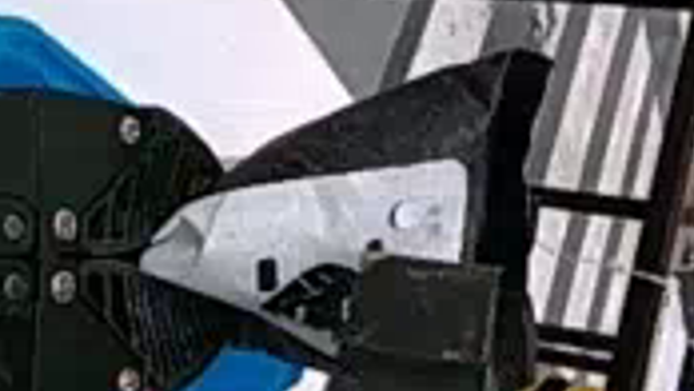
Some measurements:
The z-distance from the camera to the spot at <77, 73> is 0.41 m.
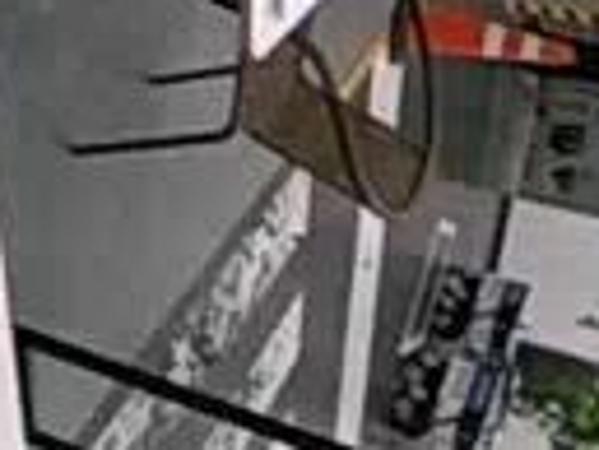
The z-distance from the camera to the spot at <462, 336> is 8.76 m.
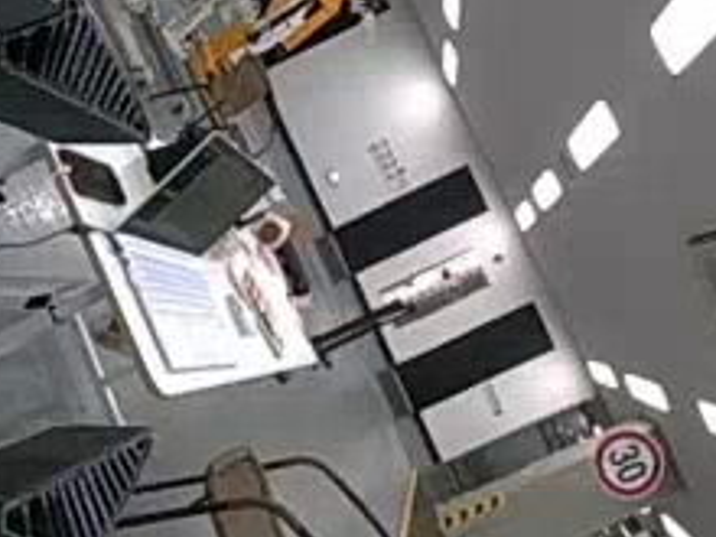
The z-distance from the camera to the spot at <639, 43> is 3.89 m.
